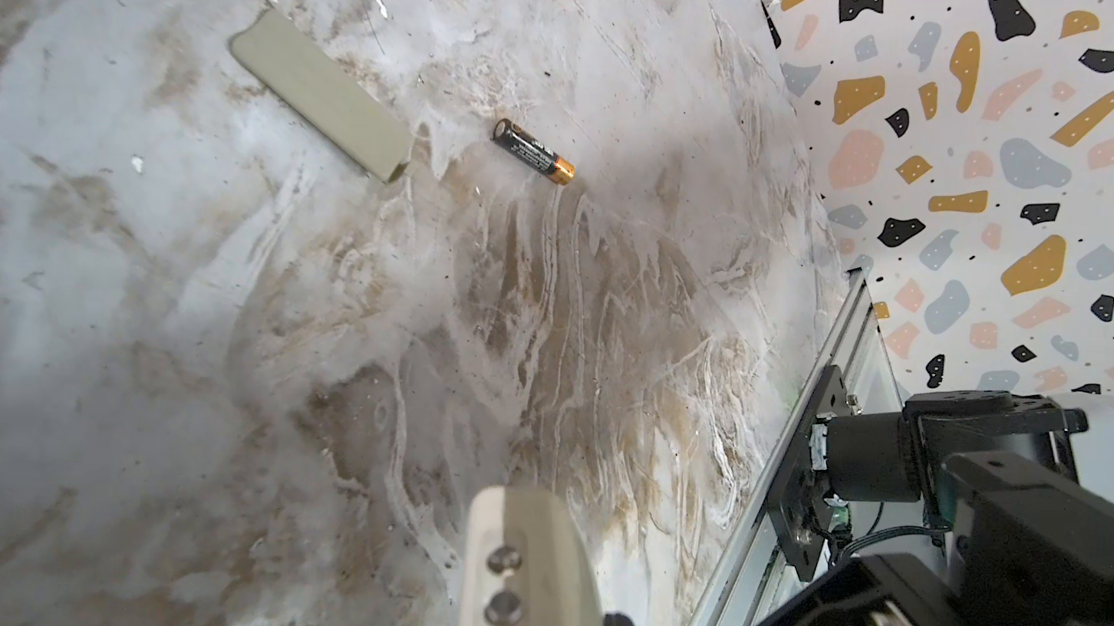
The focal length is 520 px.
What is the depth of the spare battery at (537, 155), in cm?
24.3
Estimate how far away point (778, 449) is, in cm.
38.4
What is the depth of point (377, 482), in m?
0.167
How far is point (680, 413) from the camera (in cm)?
29.9
